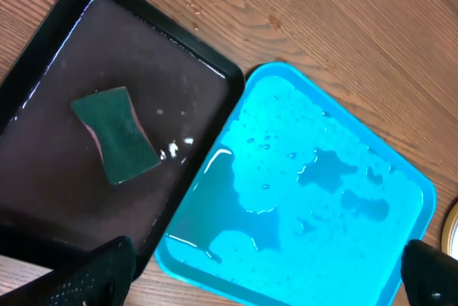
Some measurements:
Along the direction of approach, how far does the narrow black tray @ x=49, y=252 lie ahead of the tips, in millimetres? Approximately 132 mm
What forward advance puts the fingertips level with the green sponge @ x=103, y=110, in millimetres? Approximately 190 mm
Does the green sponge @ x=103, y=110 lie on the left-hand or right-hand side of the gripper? Left
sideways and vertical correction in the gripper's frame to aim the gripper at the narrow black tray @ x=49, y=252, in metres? Left 0.220 m, then down 0.138 m
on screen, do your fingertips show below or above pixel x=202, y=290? Above
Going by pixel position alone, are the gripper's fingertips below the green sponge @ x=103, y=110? Yes
